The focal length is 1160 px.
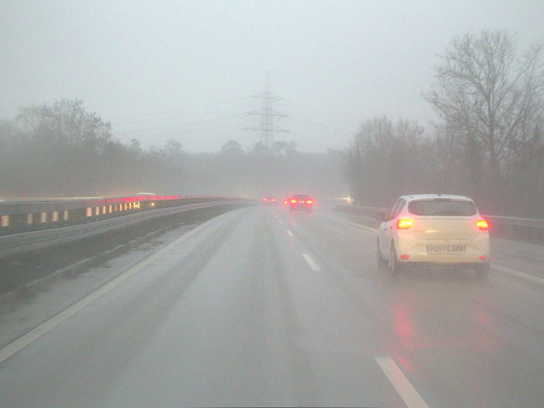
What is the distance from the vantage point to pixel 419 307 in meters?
19.3

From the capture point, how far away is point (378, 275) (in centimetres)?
1932

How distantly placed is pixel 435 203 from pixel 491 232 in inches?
41.3

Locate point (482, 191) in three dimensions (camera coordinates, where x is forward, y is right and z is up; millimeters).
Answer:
(19271, 3480, 209)

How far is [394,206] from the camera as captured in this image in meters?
19.6

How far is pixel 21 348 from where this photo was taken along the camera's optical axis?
11.1 meters

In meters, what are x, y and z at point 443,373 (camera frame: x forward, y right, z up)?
(19.36, 2.85, -2.80)

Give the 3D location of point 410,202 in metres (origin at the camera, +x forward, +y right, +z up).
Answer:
(19.53, 2.33, 0.02)

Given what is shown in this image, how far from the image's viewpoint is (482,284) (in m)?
19.2

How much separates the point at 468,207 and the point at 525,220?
0.96m

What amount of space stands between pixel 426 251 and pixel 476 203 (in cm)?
120

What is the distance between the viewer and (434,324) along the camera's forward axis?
19.3 meters

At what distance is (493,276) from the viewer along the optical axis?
1930 cm

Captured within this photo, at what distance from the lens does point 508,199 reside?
19268 millimetres

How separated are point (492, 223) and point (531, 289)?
1250 mm

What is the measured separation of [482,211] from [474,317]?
5.75 ft

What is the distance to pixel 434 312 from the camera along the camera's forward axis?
63.1 feet

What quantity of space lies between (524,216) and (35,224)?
843 centimetres
